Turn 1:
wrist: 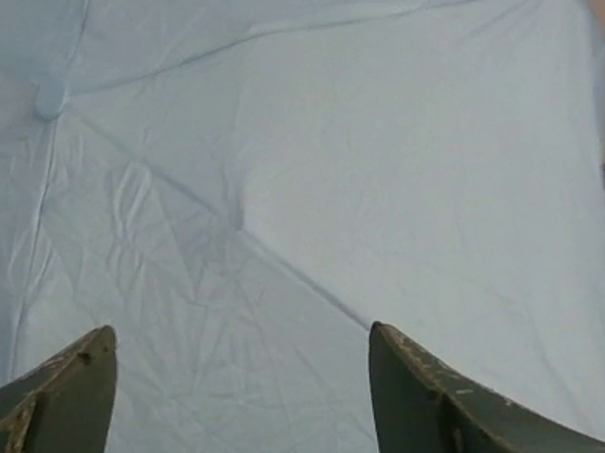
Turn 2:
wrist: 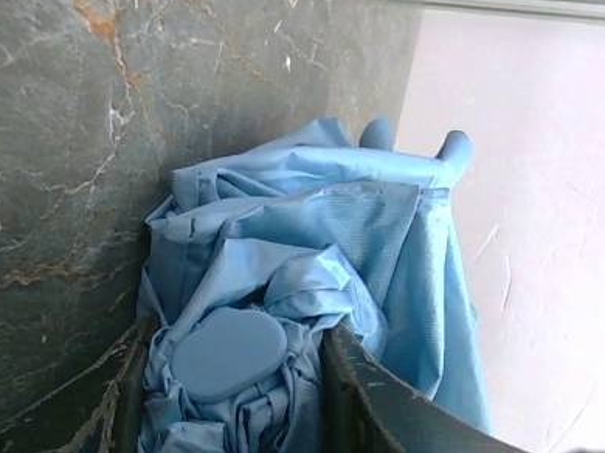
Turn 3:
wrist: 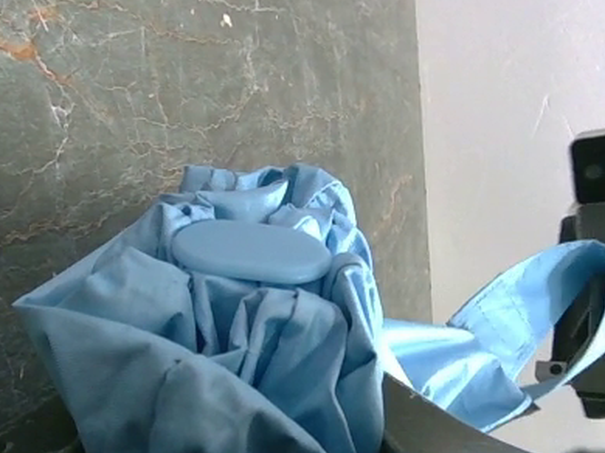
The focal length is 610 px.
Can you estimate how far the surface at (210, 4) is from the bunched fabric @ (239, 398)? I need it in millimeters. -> about 230 mm
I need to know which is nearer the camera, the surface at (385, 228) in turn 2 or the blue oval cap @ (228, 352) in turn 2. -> the blue oval cap @ (228, 352) in turn 2
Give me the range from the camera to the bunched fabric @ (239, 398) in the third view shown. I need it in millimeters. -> about 75 mm
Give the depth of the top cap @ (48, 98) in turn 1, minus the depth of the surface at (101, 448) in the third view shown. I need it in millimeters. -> 222 mm
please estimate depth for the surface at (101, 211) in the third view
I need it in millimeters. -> about 189 mm
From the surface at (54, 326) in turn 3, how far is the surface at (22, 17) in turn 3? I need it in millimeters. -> about 119 mm
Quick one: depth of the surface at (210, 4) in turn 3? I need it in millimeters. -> about 269 mm
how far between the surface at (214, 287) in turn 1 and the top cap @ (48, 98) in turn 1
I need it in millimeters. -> about 127 mm
